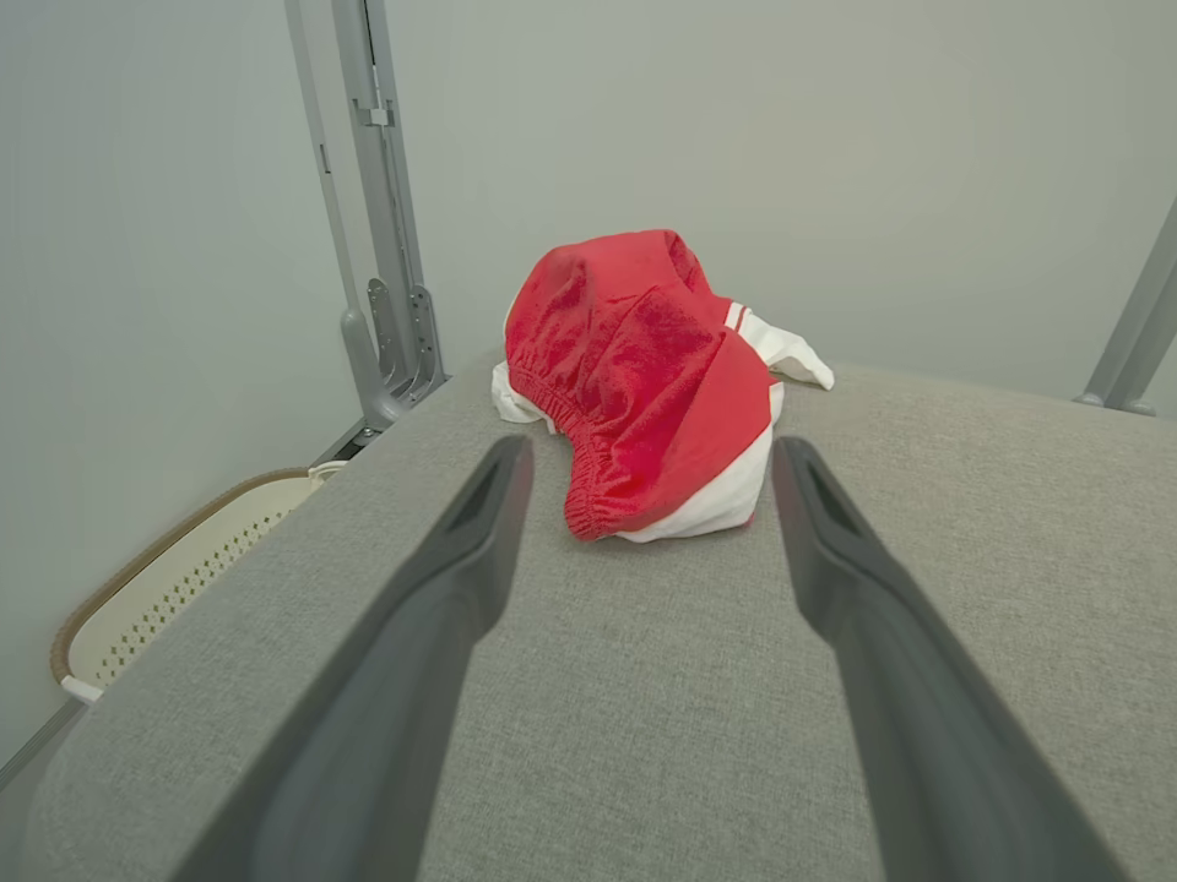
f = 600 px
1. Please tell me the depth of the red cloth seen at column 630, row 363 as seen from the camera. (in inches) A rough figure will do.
13 in
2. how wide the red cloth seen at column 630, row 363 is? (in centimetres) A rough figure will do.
12 cm
